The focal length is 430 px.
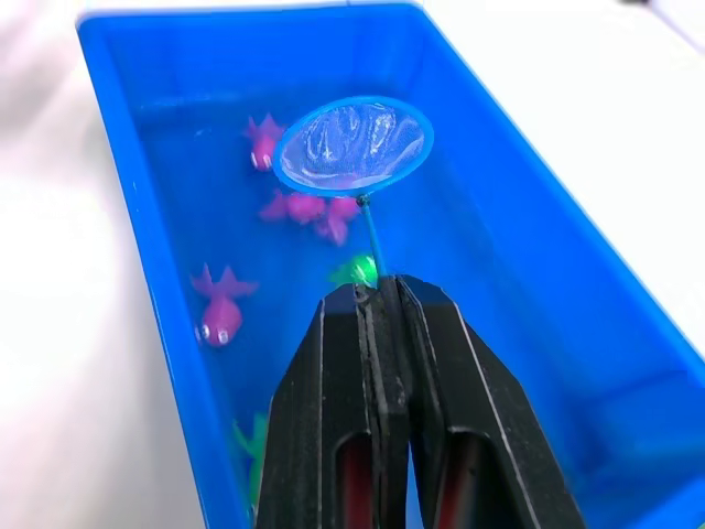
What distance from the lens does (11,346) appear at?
0.194 m

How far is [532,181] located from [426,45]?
0.113 metres

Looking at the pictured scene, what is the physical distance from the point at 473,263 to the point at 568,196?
6.6 cm

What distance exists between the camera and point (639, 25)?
53.0cm

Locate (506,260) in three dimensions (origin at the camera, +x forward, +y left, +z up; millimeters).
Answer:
(246, -87, 0)

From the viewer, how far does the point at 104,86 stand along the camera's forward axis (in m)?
0.188

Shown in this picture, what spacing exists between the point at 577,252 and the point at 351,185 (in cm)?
11.6

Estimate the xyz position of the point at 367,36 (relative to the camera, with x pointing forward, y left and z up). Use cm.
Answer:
(26.2, -0.9, 13.8)

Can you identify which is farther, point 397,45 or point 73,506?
point 397,45

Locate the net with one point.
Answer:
(353, 146)

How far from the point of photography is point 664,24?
1.796ft

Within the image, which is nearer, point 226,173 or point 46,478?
point 46,478

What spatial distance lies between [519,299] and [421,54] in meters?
0.162

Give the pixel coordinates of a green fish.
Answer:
(355, 270)

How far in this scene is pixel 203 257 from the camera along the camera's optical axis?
0.715 feet

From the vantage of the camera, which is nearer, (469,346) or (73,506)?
(469,346)

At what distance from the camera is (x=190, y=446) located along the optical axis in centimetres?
12.7

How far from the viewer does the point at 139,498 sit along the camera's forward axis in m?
0.173

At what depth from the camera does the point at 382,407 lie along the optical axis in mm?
61
